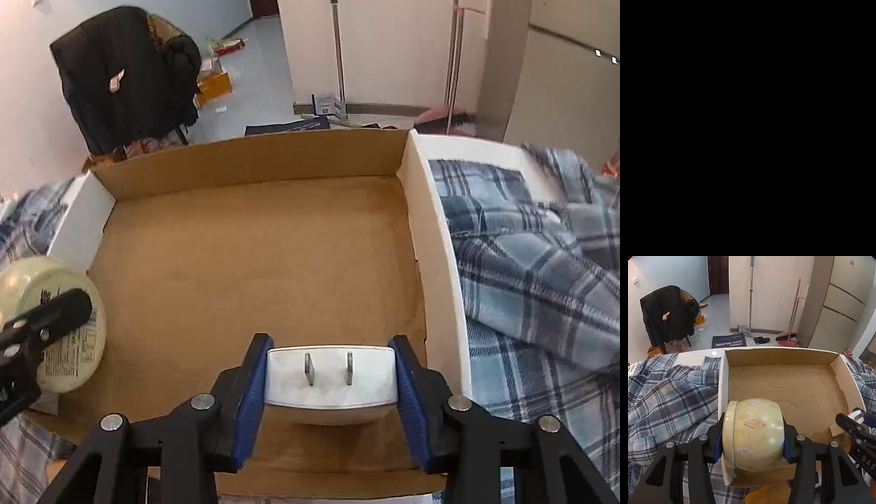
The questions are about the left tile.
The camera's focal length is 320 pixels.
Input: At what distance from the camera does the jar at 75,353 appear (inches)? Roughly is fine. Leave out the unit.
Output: 5
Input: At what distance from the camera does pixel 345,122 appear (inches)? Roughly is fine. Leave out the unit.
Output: 59
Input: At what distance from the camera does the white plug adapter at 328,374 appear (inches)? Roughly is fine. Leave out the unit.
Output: 4
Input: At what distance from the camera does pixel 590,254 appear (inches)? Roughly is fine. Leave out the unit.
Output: 6
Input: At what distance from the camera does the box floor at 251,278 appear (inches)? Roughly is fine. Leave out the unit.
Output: 7
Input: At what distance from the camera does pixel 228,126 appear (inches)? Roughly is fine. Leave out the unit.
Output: 65
